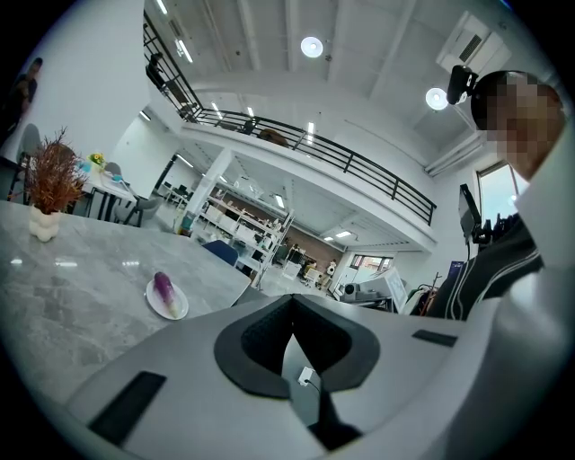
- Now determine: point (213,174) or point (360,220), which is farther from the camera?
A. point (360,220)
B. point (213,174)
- A. point (360,220)
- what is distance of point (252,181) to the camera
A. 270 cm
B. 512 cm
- A. 270 cm
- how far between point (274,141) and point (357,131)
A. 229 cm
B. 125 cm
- A. 229 cm
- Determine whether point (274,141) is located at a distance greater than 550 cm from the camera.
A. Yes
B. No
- B. No
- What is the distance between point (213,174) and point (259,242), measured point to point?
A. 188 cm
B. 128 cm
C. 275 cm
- A. 188 cm
